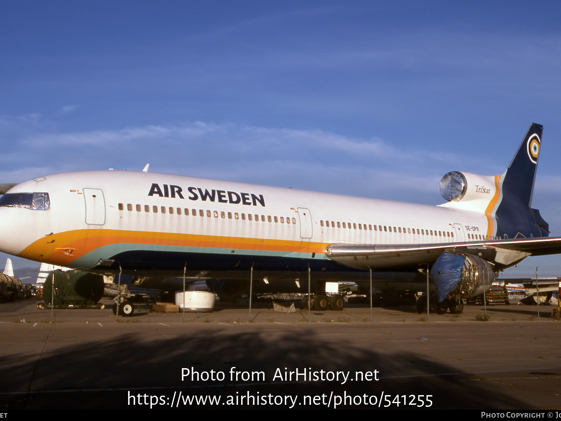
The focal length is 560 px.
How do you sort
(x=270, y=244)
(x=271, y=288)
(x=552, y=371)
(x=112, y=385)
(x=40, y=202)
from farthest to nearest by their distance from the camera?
1. (x=271, y=288)
2. (x=270, y=244)
3. (x=40, y=202)
4. (x=552, y=371)
5. (x=112, y=385)

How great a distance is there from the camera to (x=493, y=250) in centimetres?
2268

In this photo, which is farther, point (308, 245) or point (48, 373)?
point (308, 245)

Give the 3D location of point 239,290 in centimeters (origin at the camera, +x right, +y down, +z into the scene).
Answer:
(-177, 346, 2419)

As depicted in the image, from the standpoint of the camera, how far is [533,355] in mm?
10060

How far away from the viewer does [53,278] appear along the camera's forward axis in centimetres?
2489

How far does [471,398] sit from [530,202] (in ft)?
94.7

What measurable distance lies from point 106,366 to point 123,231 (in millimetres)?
9308

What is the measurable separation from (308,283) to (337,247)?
2238 millimetres

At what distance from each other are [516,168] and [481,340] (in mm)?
21462

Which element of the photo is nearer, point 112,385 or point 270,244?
point 112,385

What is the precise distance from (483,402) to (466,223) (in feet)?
77.0

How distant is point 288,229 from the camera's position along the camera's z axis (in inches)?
803

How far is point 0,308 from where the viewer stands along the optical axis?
27.1 metres

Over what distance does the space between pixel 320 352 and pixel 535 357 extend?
12.2 feet

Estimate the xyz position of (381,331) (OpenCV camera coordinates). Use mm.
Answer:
(2575, 3077, 14128)

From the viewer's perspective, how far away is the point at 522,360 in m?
9.32

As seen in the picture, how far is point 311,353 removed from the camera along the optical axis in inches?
379

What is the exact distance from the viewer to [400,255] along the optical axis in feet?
71.3

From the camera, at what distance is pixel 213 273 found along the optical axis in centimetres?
1922

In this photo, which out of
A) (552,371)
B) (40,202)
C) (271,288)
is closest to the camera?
(552,371)

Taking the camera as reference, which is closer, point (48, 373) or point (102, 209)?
point (48, 373)

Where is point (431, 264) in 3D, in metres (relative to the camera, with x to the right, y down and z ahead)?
(6.46, 2.31, 23.90)
